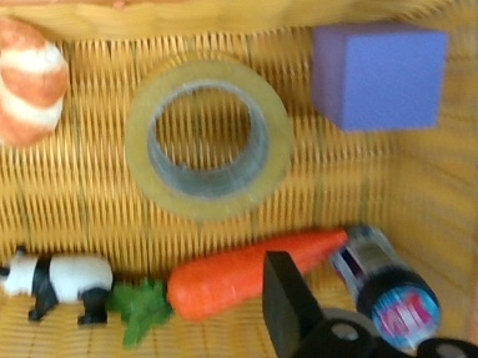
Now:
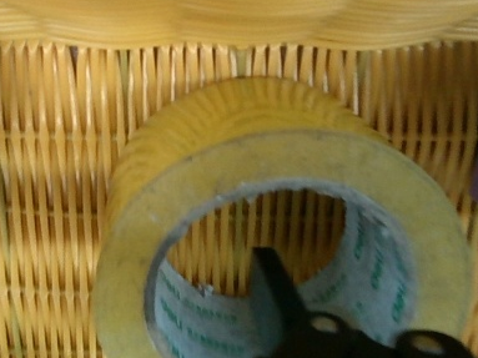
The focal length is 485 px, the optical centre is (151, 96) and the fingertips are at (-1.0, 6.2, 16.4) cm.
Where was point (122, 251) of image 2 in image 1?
[135, 118]
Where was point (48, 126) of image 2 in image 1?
[98, 81]
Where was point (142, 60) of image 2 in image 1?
[142, 46]
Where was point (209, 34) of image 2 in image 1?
[172, 30]
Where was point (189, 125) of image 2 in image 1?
[163, 69]
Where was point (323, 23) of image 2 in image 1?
[219, 20]
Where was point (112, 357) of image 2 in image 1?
[134, 174]
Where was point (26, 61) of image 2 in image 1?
[87, 49]
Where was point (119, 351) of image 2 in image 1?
[137, 171]
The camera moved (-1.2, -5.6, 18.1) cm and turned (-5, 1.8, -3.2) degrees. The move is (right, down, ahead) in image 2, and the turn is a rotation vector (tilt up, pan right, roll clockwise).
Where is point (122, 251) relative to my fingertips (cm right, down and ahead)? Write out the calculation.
Match in image 1: (135, 118)
Lens distortion: small
Without the rotation = (135, 118) rotated by (5, -1.8, 3.2) degrees = (120, 74)
Shift in y = 74 − 251 = -177 px
Pixels from centre = 74 − 96 = -22 px
Depth = (focal length × move down − pixels from centre × move ahead) ÷ shift = (485 × (-5.6) − (-22) × 18.1) ÷ (-177) = (-2716 − (-398.2)) ÷ (-177) = -2317.8 ÷ (-177) = 13.1 cm
Right of the camera = (x − centre x) × depth ÷ focal length = (122 − 151) × 13.1 ÷ 485 = -0.8 cm
Down from the camera = (y − centre y) × depth ÷ focal length = (251 − 96) × 13.1 ÷ 485 = 4.2 cm
Offset = (right, down, depth) − fingertips = (-0.8, 4.2, 13.1) − (-1.0, 6.2, 16.4) = (0.2, -2.0, -3.3) cm
If I closed now, would that point be between the fingertips? no
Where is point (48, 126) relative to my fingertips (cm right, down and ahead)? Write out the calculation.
Match in image 1: (98, 81)
Lens distortion: small
Without the rotation = (98, 81) rotated by (5, -1.8, 3.2) degrees = (84, 35)
Shift in y = 35 − 126 = -91 px
Pixels from centre = 35 − 96 = -61 px
Depth = (focal length × move down − pixels from centre × move ahead) ÷ shift = (485 × (-5.6) − (-61) × 18.1) ÷ (-91) = (-2716 − (-1104.1)) ÷ (-91) = -1611.9 ÷ (-91) = 17.7 cm
Right of the camera = (x − centre x) × depth ÷ focal length = (48 − 151) × 17.7 ÷ 485 = -3.8 cm
Down from the camera = (y − centre y) × depth ÷ focal length = (126 − 96) × 17.7 ÷ 485 = 1.1 cm
Offset = (right, down, depth) − fingertips = (-3.8, 1.1, 17.7) − (-1.0, 6.2, 16.4) = (-2.8, -5.1, 1.3) cm
If I closed now, would that point be between the fingertips? no
